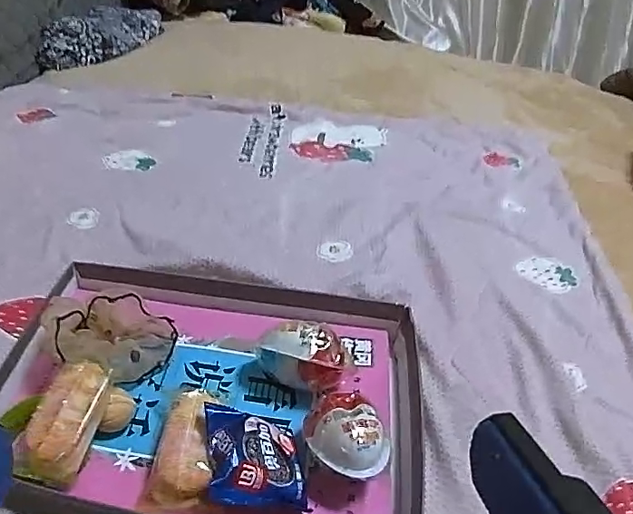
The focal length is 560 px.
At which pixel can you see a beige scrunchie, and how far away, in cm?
[115, 324], 40.4 cm

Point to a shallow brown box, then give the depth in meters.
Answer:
(410, 415), 0.396 meters

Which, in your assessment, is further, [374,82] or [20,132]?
[374,82]

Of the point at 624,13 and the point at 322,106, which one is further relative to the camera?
the point at 624,13

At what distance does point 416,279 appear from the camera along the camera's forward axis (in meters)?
0.542

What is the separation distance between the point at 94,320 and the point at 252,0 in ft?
5.266

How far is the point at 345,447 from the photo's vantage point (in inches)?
12.93

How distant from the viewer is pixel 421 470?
0.336 m

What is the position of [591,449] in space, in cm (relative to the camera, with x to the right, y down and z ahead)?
(22.2, 14.9, 38.5)

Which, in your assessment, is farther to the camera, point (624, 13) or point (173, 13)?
point (624, 13)

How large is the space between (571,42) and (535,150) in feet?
6.507

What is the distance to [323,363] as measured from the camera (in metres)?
0.390

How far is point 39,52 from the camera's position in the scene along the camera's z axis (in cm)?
111.8

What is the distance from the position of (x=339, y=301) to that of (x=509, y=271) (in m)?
0.212

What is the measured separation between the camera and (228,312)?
0.482 meters

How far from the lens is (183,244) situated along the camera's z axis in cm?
54.3

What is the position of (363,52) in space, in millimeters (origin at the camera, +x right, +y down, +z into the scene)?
(131, -529, 1379)

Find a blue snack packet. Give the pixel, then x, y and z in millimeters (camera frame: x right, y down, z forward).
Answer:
(256, 456), at (-35, 122, 323)

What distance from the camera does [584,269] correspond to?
598 millimetres

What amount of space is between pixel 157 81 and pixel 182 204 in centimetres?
52.9
